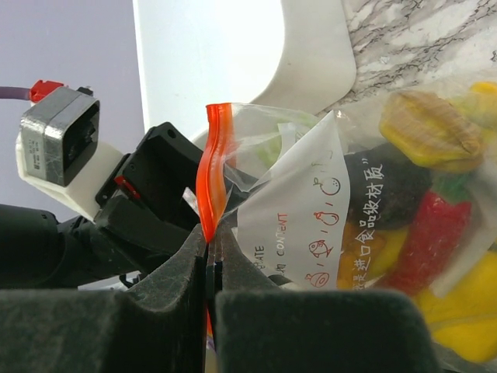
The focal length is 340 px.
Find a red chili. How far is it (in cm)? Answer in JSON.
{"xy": [432, 233], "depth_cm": 20.0}
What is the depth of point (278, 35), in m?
0.27
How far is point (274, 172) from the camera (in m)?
0.16
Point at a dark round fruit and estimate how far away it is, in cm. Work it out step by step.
Pixel: (385, 186)
Edge pixels: (386, 143), (391, 229)
Size in pixels = √((391 - 386)² + (229 - 143)²) = 86 px
True size ≈ 4.9 cm
Depth = focal length × true size / size in pixels = 340 × 4.9 / 86 = 19.4 cm
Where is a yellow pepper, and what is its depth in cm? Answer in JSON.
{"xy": [476, 318], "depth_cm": 23.4}
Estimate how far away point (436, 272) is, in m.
0.22
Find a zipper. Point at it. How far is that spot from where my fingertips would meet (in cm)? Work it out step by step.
Where the fingertips would meet: at (213, 230), depth ≈ 14.9 cm
Zipper: at (213, 167), depth ≈ 15.2 cm
Ahead = object depth - fingertip depth = 15.2 - 14.9 = 0.3 cm
Right of the fingertips ≈ 0.0 cm
Down from the fingertips ≈ -2.8 cm
Straight-line distance = √(ahead² + right² + down²) = √(0.3² + 0.0² + (-2.8)²) = 2.8 cm
